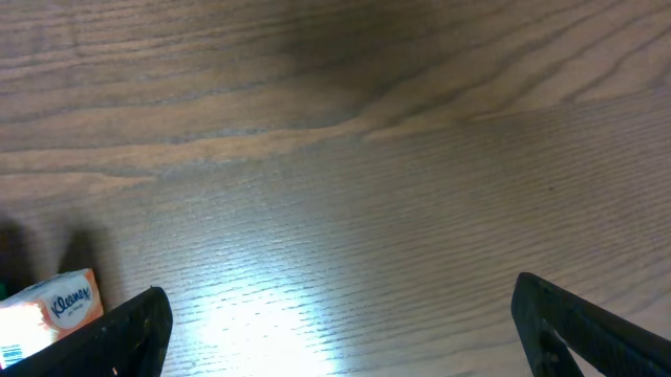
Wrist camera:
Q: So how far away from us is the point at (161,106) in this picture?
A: 216 mm
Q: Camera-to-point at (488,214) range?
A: 240 mm
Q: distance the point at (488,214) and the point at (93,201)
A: 265 mm
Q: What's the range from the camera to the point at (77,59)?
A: 209 mm
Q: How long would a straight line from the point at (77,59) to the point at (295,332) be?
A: 226 mm
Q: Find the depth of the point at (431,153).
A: 233 mm
